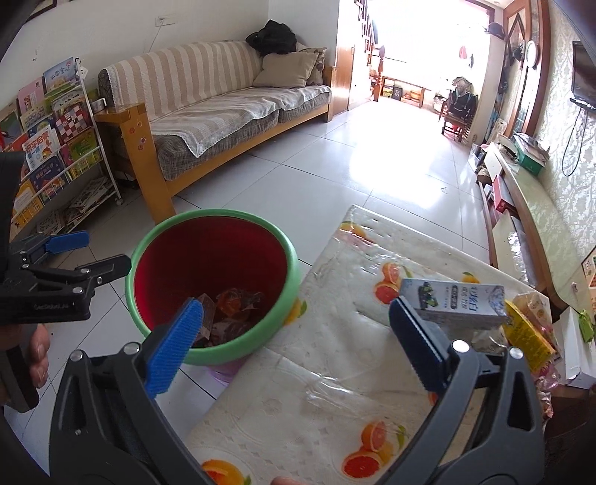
- camera range to the point at column 178, row 195: 1.15 m
- camera range to the point at column 229, row 418: 0.17 m
- camera range to the point at column 468, row 147: 2.16 m
